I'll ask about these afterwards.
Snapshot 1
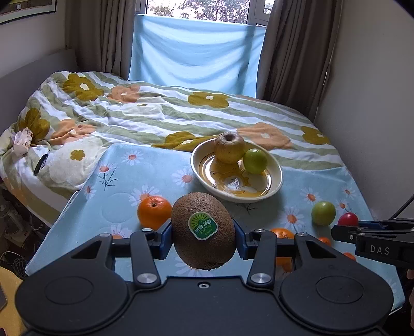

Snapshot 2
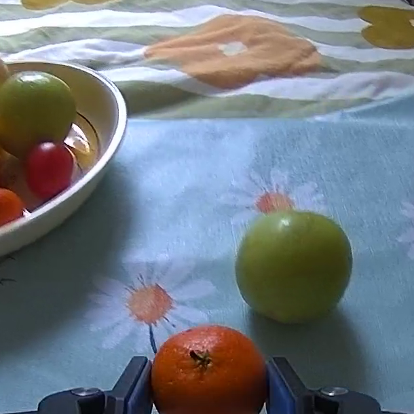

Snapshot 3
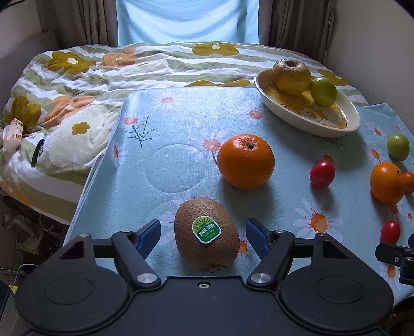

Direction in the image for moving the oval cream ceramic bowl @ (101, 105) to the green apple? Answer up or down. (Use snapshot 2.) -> Down
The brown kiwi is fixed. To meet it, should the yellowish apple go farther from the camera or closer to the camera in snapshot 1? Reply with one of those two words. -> Closer
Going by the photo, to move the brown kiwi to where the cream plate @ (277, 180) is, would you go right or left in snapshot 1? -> Right
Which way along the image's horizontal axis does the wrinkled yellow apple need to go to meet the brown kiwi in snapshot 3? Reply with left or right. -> Left
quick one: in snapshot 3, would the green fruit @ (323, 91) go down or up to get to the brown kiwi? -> Down
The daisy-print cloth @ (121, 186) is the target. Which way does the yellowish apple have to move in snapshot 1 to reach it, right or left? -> Left
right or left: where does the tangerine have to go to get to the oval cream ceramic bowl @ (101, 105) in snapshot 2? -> Left
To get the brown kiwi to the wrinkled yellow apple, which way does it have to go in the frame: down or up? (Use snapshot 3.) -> Up
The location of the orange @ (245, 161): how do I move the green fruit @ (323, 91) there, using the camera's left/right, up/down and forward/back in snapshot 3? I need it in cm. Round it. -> 17 centimetres to the left, 13 centimetres down, 9 centimetres back
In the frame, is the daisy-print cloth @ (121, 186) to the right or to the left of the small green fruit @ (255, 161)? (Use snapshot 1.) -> Left
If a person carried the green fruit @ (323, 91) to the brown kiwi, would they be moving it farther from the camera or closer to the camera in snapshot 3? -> Closer
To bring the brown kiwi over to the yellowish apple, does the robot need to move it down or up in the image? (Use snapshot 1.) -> Up
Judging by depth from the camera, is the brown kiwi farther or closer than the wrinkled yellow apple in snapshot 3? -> Closer
